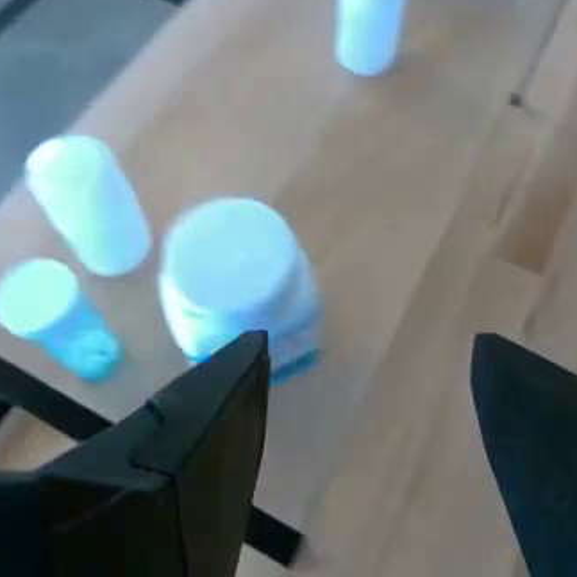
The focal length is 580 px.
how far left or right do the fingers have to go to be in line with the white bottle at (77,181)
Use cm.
10.2 centimetres to the left

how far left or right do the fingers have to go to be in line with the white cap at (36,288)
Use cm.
10.6 centimetres to the left

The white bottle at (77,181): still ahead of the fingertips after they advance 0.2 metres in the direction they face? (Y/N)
N

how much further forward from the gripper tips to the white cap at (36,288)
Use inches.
around 3.0 inches

